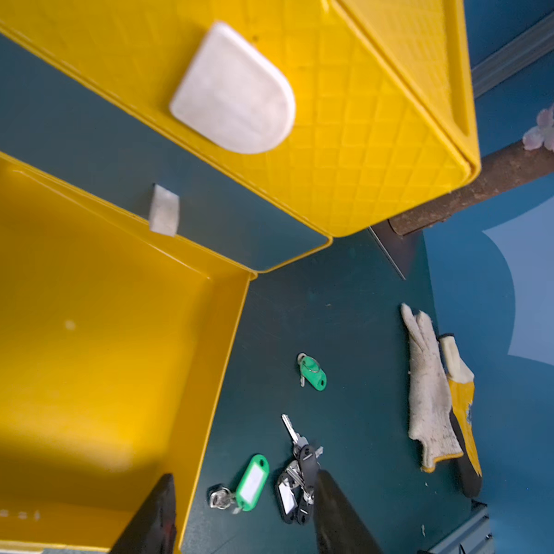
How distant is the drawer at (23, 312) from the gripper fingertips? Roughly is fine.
8in
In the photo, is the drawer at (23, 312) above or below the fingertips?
above
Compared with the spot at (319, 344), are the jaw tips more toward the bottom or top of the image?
bottom
